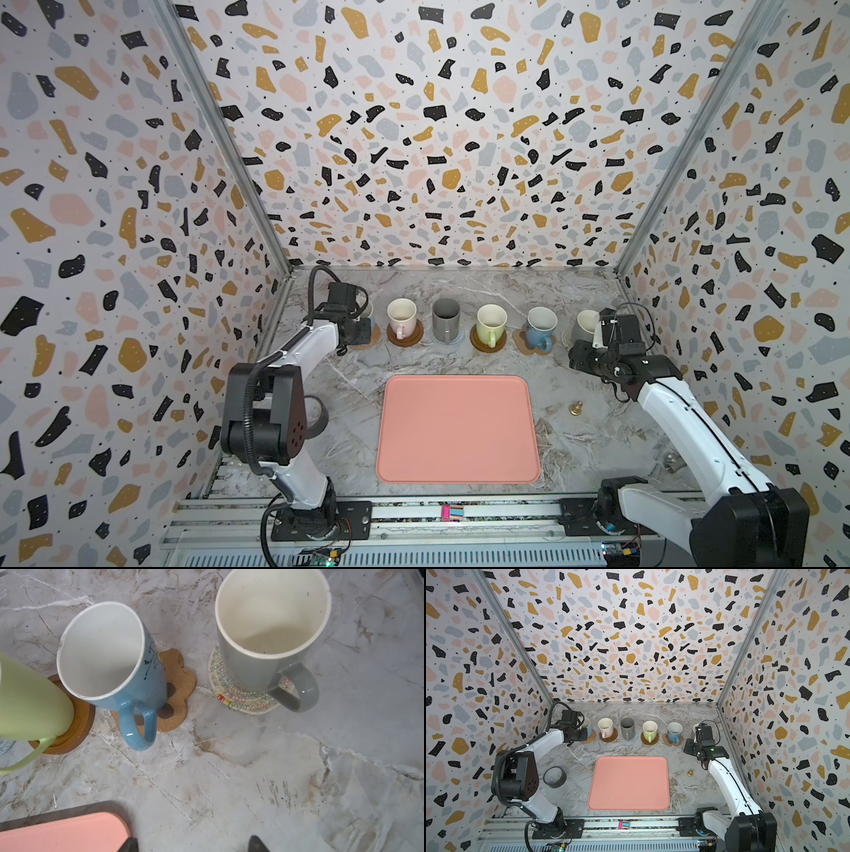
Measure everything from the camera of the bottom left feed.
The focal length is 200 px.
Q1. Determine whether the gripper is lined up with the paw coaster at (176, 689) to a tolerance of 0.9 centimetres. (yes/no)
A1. no

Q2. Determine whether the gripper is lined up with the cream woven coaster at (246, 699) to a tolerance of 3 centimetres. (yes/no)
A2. no

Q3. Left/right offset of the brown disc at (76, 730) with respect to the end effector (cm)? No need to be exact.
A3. 15 centimetres to the left

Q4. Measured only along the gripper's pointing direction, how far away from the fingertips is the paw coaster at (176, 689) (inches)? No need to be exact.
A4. 8 inches

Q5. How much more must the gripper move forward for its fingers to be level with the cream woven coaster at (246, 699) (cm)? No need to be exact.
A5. 17 centimetres

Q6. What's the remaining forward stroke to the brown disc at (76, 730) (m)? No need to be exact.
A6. 0.19 metres

